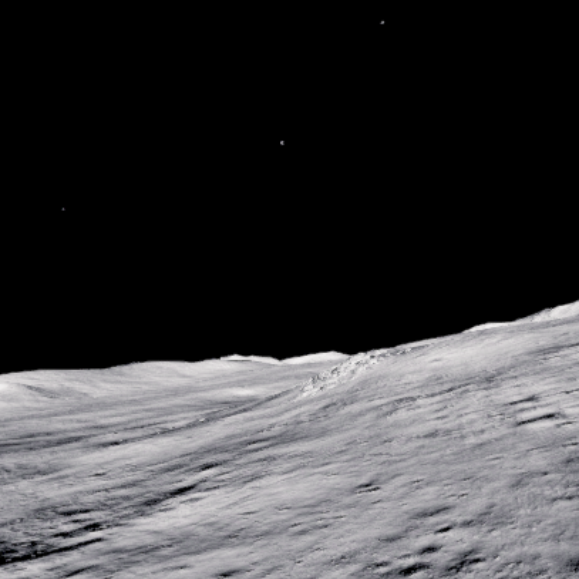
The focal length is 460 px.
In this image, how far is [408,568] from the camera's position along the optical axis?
9.06 meters

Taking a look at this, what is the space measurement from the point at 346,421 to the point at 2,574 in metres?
16.7

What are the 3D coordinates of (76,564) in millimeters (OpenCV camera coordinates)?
(-6869, 8956, 13973)

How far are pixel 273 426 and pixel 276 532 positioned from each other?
1754cm

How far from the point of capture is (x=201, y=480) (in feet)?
69.2

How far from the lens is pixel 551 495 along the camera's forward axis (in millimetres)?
10428

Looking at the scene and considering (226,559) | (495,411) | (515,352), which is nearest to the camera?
(226,559)

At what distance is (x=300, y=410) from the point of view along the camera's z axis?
32775mm

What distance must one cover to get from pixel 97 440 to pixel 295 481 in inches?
1454

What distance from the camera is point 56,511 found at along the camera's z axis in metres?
21.5

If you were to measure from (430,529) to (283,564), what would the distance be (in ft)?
12.4

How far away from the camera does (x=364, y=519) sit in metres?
12.0

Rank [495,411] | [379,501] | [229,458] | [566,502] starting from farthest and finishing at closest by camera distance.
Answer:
[229,458] → [495,411] → [379,501] → [566,502]

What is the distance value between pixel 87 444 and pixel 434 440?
38274 mm

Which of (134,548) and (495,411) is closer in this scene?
(134,548)

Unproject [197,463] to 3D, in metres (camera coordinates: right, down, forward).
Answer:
(-5.21, 10.04, 24.98)

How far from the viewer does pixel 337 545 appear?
10.9 meters

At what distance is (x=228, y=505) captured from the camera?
16312 mm

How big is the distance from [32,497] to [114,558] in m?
15.7

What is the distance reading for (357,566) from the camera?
9679mm

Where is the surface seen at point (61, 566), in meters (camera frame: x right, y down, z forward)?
(-7.33, 9.06, 14.00)

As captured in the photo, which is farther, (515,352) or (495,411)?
(515,352)

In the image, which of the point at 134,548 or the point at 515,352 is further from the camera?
the point at 515,352
